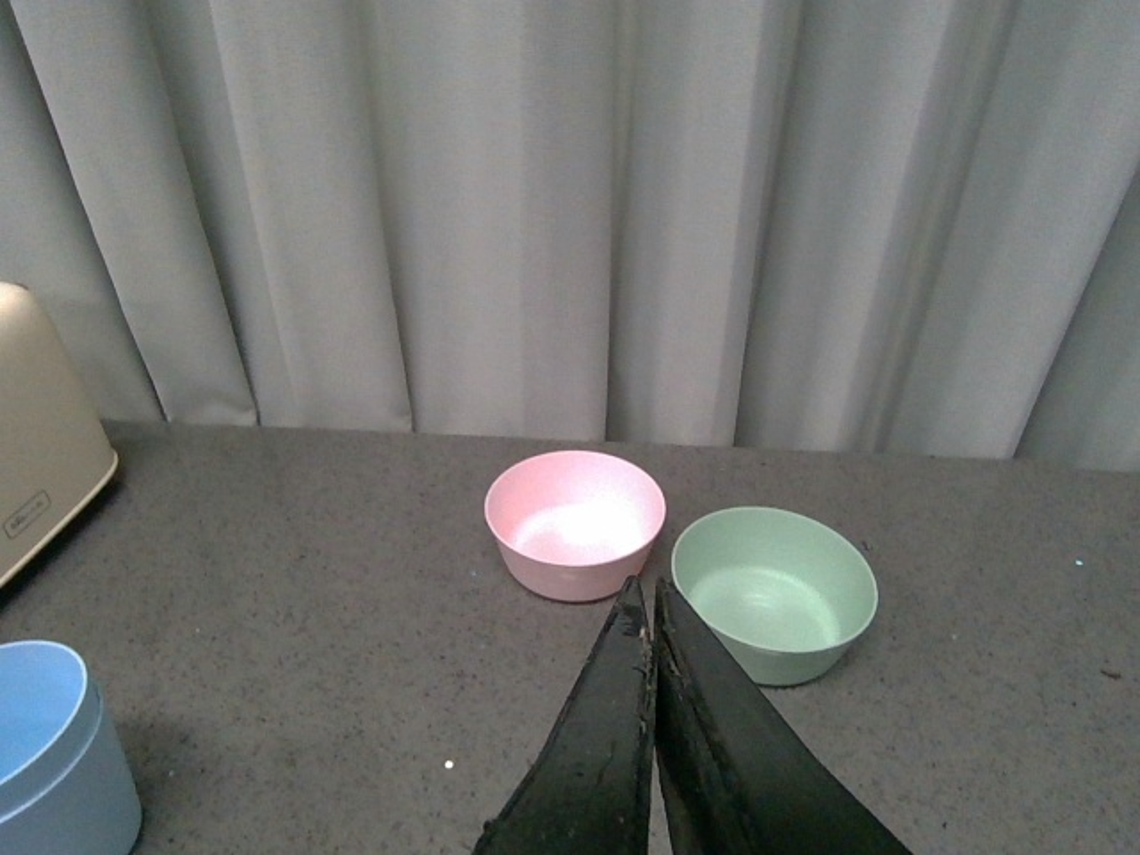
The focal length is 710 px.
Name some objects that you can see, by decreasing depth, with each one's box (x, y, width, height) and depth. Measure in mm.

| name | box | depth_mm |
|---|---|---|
| gray curtain | [0, 0, 1140, 468] | 526 |
| pink bowl | [484, 451, 182, 151] | 525 |
| beige plastic appliance | [0, 281, 118, 305] | 493 |
| green bowl | [672, 508, 206, 178] | 464 |
| light blue cup | [0, 641, 141, 214] | 275 |

